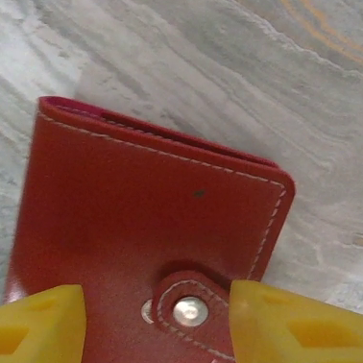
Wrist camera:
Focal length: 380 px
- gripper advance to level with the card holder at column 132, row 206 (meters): 0.017
